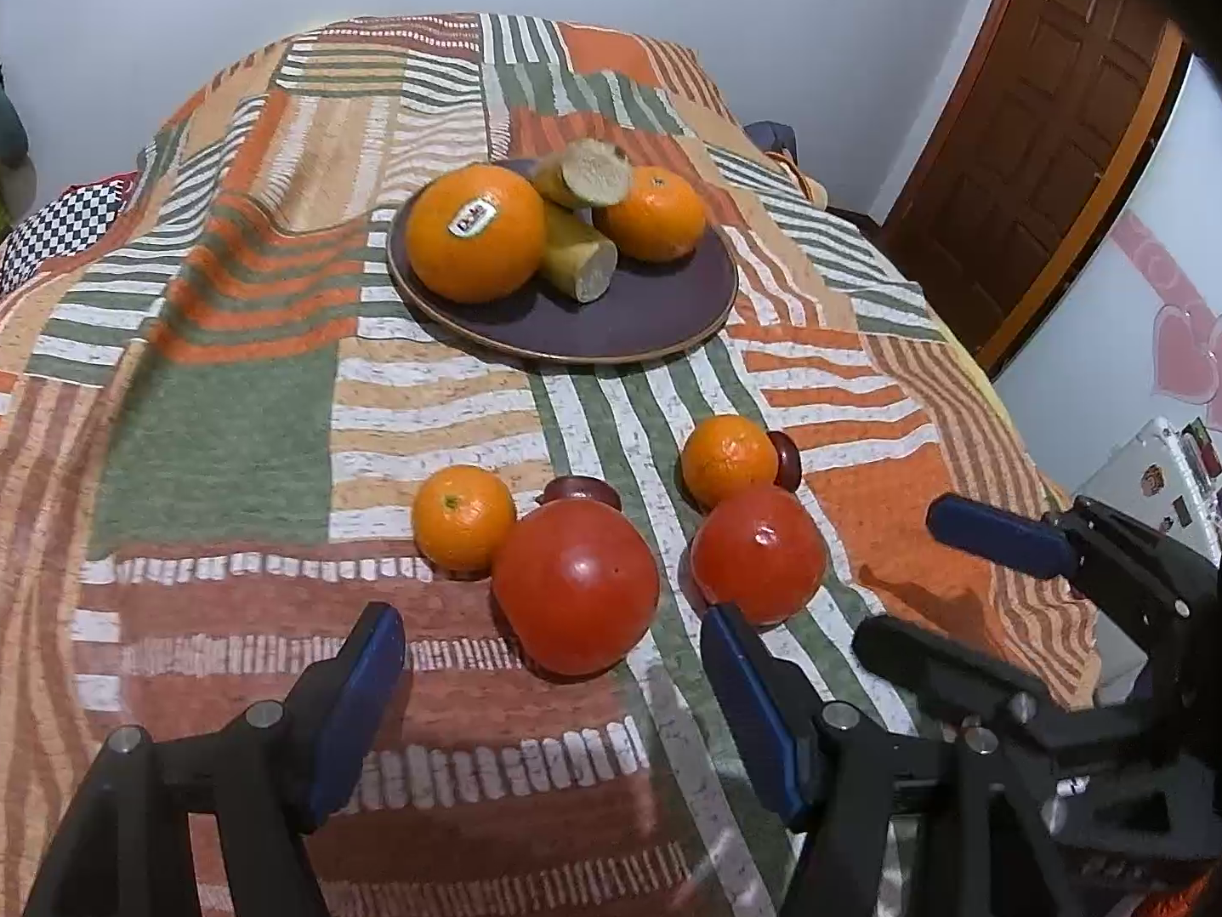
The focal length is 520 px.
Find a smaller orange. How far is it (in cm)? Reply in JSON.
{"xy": [654, 214], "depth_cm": 25.1}
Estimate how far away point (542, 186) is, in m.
0.235
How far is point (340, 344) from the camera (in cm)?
21.4
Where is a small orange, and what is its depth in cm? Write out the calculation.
Location: (463, 518)
Edges: (434, 566), (485, 469)
Apparent size = √((485 - 434)² + (566 - 469)²) = 110 px
True size ≈ 3.5 cm
Depth = focal length · true size / apparent size = 520 · 3.5 / 110 = 16.5 cm
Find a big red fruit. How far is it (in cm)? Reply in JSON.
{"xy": [576, 586], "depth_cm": 13.2}
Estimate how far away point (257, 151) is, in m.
0.257
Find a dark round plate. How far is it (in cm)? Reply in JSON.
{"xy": [639, 322], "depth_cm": 24.8}
